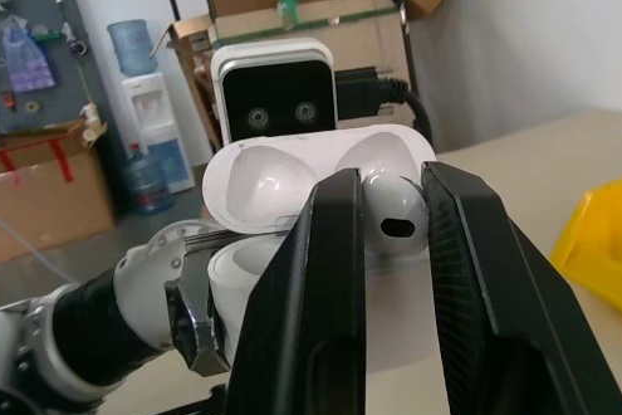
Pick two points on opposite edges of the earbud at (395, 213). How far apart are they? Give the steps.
Physical size ≈ 1.7 cm
Endpoints: (394, 173), (397, 256)
Size in pixels = √((397 - 394)² + (256 - 173)²) = 83 px
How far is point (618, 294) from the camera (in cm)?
34.7
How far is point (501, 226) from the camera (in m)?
0.071
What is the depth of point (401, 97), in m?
0.222
